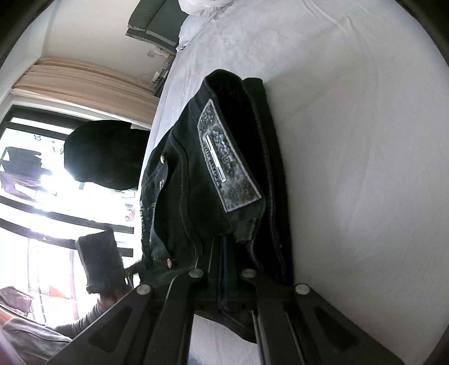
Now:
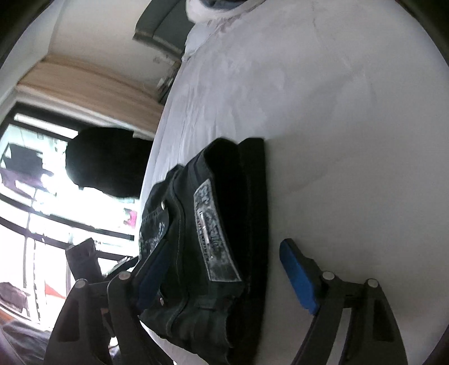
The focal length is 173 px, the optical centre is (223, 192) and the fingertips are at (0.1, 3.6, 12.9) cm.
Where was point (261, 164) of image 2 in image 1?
[262, 97]
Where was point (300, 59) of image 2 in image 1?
[292, 20]
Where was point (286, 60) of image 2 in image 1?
[278, 24]
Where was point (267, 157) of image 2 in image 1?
[267, 94]
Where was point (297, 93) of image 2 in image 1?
[290, 43]
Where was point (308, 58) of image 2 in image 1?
[299, 19]
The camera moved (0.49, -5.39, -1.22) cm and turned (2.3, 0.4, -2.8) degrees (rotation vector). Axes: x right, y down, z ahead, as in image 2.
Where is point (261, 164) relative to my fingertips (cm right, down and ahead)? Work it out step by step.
Match in image 1: (262, 97)
Lens distortion: too large to triangulate
Estimated depth ≈ 14.8 cm
Right of the camera = (x − centre x) × depth / focal length = (261 − 223) × 14.8 / 173 = 3.3 cm
Down from the camera = (y − centre y) × depth / focal length = (164 − 192) × 14.8 / 173 = -2.4 cm
Offset = (right, down, depth) − fingertips = (3.3, -2.4, 14.8) − (0.1, 3.6, 12.9) = (3.2, -6.0, 1.9) cm
Between the fingers? no
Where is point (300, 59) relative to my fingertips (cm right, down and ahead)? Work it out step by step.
Match in image 1: (292, 20)
Lens distortion: too large to triangulate
Estimated depth ≈ 14.8 cm
Right of the camera ≈ 9.4 cm
Down from the camera ≈ -16.3 cm
Offset = (right, down, depth) − fingertips = (9.4, -16.3, 14.8) − (0.1, 3.6, 12.9) = (9.3, -19.9, 1.9) cm
Between the fingers? no
